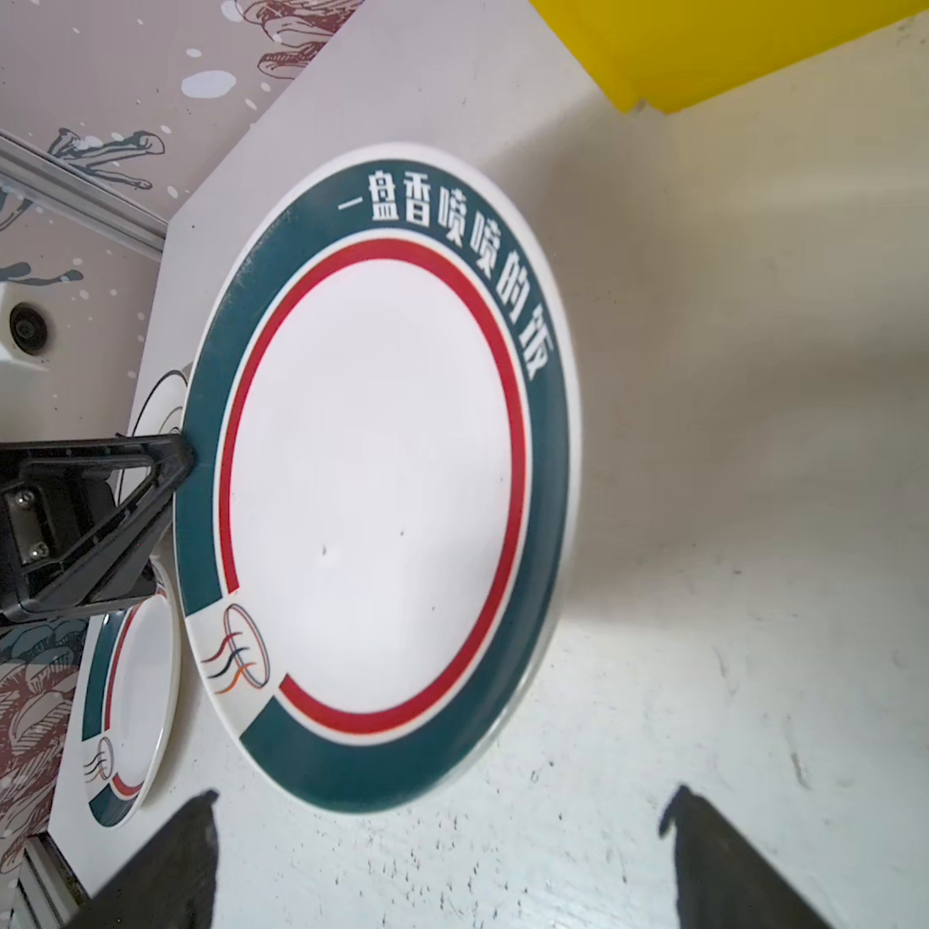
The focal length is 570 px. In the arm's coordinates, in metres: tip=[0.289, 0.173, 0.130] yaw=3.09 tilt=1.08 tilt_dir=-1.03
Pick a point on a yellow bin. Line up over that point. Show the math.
Yellow bin: at (671, 51)
Going straight down, the gripper lands at: (719, 777)
Gap right in the picture ≈ 0.036 m, ignoring height (the point only appears left of the landing spot because of the viewpoint)
Gap up in the picture ≈ 0.220 m
Picture right, in the arm's axes = (cos(yaw), sin(yaw)) = (cos(3.09), sin(3.09)) = (-0.999, 0.052)
Picture up, in the arm's axes = (-sin(yaw), cos(yaw)) = (-0.052, -0.999)
Move = gap right * picture right + gap up * picture up = 0.036 * (-0.999, 0.052) + 0.220 * (-0.052, -0.999) = (-0.047, -0.218) m
Target = tip + move = (0.289, 0.173) + (-0.047, -0.218) = (0.242, -0.045) m
Length of the move = sqrt((-0.047)^2 + (-0.218)^2) = 0.223 m
Lined up before moving (within 0.02 m)? 0.223 >= 0.02, so no
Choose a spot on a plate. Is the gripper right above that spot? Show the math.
Plate: at (378, 498)
Going straight down, the gripper lands at: (719, 777)
Gap right in the picture ≈ -0.045 m
Gap up in the picture ≈ 0.071 m
Picture right, in the arm's axes = (cos(yaw), sin(yaw)) = (cos(3.09), sin(3.09)) = (-0.999, 0.052)
Picture up, in the arm's axes = (-sin(yaw), cos(yaw)) = (-0.052, -0.999)
Move = gap right * picture right + gap up * picture up = -0.045 * (-0.999, 0.052) + 0.071 * (-0.052, -0.999) = (0.041, -0.073) m
Target = tip + move = (0.289, 0.173) + (0.041, -0.073) = (0.330, 0.100) m
Length of the move = sqrt(0.041^2 + (-0.073)^2) = 0.084 m
Lined up (within 0.02 m)? 0.084 >= 0.02, so no
